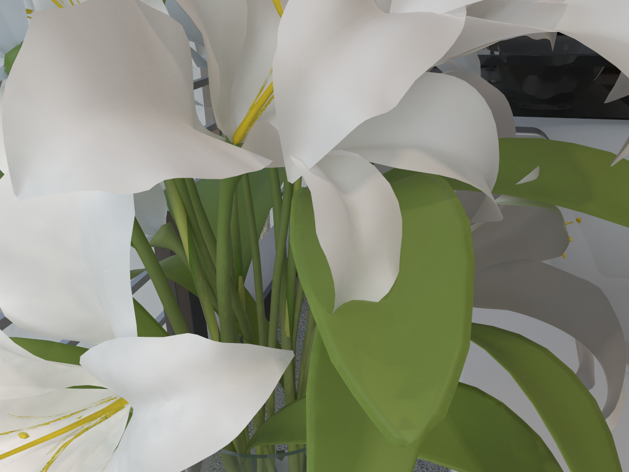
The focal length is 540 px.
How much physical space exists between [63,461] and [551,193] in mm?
244

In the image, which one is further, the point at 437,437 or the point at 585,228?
the point at 585,228

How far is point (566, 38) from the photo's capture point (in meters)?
3.14

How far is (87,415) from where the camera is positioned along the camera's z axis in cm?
26

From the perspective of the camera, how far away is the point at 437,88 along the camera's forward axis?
0.21 meters

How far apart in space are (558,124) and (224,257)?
2.16 meters

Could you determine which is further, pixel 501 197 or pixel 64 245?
pixel 501 197

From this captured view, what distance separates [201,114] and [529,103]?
2.17 metres

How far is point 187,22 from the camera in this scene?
1.16 feet

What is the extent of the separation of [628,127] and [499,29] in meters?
2.23

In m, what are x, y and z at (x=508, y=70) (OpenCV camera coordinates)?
(1.17, -0.97, 3.29)

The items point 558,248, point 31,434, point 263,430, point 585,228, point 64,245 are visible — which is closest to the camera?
point 64,245

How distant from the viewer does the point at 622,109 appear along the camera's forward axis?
3214mm

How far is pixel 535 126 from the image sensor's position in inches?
83.0

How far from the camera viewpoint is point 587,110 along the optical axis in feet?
10.7

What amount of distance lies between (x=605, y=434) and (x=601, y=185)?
0.37 ft

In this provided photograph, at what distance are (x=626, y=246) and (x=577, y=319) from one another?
2.01 metres

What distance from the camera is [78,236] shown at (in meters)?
0.20

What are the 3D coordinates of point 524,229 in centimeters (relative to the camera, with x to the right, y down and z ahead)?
(11, 0, 30)

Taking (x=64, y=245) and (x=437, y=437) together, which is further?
(x=437, y=437)

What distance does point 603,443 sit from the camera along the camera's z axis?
24cm

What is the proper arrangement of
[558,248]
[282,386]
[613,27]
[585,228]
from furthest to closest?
[585,228] > [282,386] > [558,248] > [613,27]

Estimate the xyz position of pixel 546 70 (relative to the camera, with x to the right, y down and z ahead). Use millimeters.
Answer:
(1381, -951, 3236)
